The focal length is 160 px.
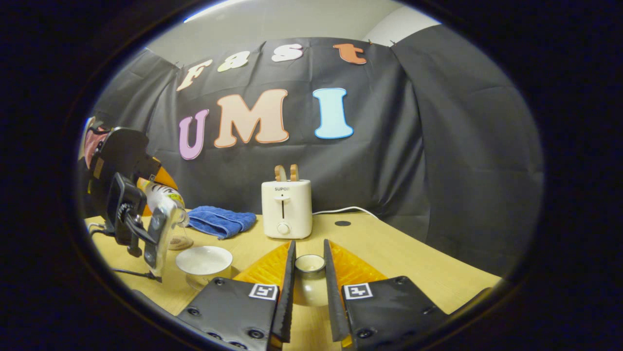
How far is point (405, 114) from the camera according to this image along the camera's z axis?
622mm

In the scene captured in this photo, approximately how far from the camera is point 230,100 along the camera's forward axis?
67.0 cm

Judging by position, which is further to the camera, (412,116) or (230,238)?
(412,116)

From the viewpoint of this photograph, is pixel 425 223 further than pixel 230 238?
Yes

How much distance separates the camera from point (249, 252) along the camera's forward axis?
329 mm

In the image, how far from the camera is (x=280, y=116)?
2.264ft

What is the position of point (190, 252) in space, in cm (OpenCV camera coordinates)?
(-20.3, 13.9, 17.5)

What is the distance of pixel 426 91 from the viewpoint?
1.648ft

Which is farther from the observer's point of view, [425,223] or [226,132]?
[226,132]

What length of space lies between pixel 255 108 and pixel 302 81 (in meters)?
0.303

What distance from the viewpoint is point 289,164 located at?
724 mm

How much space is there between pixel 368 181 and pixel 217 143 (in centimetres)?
79.1

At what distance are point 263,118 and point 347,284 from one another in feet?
2.568

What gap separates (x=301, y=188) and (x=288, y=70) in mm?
766

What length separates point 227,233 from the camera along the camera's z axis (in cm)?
39.3

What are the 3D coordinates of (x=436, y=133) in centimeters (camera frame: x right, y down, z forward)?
(56.0, -23.2, 50.7)

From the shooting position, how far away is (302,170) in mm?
734

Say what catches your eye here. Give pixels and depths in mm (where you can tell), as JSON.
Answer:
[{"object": "blue towel", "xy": [219, 221], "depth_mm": 430}, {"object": "bottle", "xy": [168, 201]}, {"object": "white toaster", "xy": [286, 208], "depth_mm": 420}, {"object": "white teacup lid", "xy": [310, 281], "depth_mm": 98}, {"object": "wooden table", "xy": [390, 254], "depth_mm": 291}]
